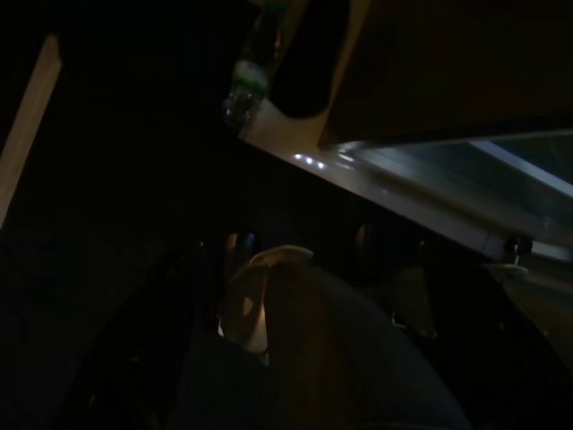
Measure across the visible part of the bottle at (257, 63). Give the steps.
Real span ≈ 4.5 cm
Endpoints: (241, 58), (272, 68)
Apparent span = √((272 − 241)² + (68 − 58)²) = 33 px
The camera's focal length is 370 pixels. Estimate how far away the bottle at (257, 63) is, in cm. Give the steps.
Depth = focal length × real span ÷ apparent span = 370 × 4.5 ÷ 33 = 50.5 cm
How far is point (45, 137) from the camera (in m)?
0.49
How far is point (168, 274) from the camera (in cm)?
8.4
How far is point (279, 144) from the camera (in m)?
0.58
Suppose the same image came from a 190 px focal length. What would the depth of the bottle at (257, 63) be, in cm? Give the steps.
Depth = focal length × real span ÷ apparent span = 190 × 4.5 ÷ 33 = 25.9 cm
